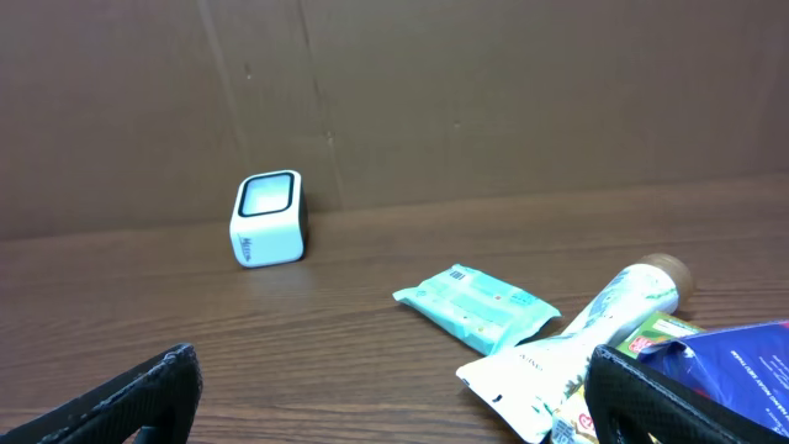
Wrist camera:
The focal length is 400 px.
Q: am i left of the package seen at (x=727, y=363)
A: yep
Q: Where's the blue-green packet relative to the claw, left or right?
A: In the photo, the blue-green packet is found to the right of the gripper.
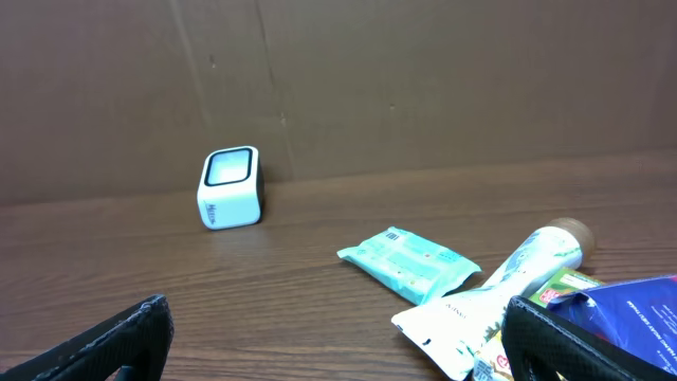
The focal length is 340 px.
Q: am i left of the package seen at (x=624, y=311)
A: yep
Q: Where's the blue-green packet relative to the claw, left or right?
A: In the photo, the blue-green packet is found to the right of the gripper.
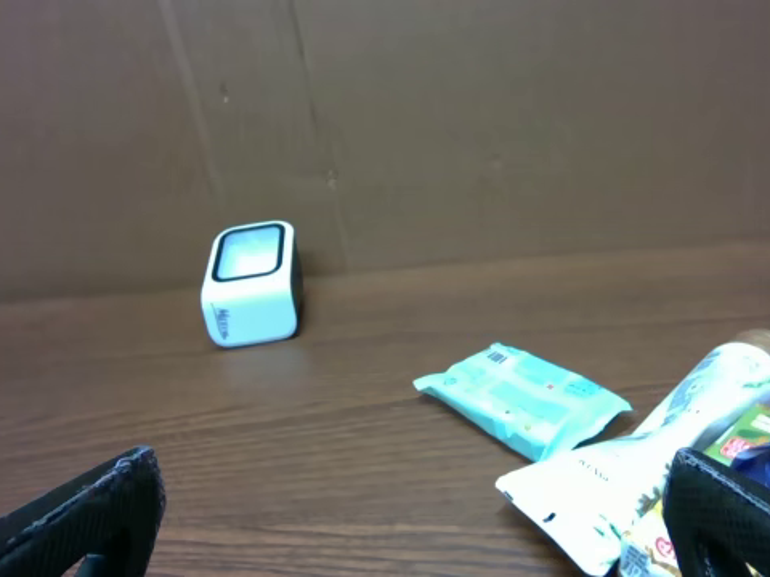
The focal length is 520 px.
Q: am i left of the package seen at (x=762, y=425)
A: yep
Q: Where's the blue-green packet relative to the claw, left or right?
A: In the photo, the blue-green packet is found to the right of the gripper.
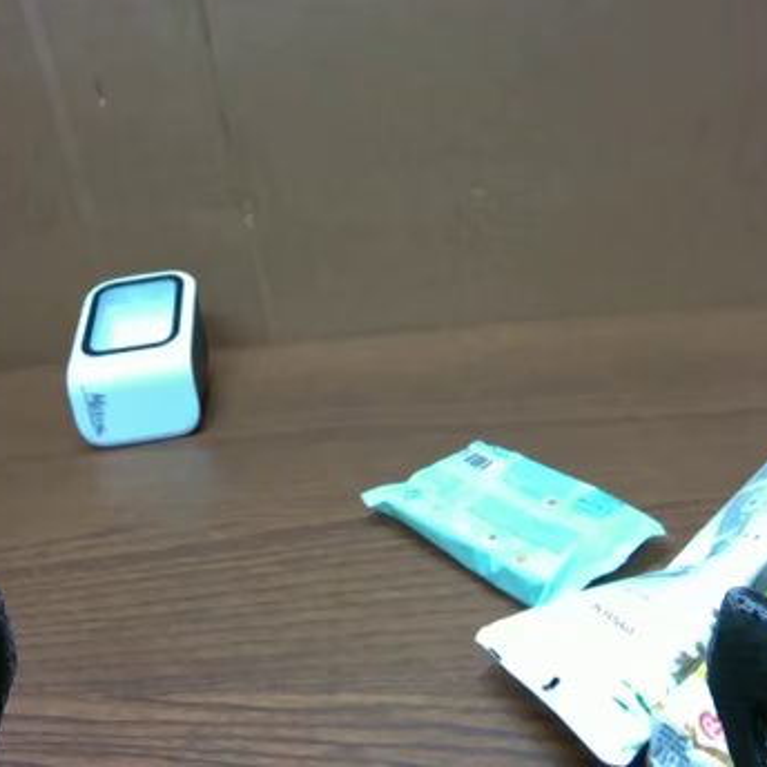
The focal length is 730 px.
Q: am i left of the blue-green packet
A: yep
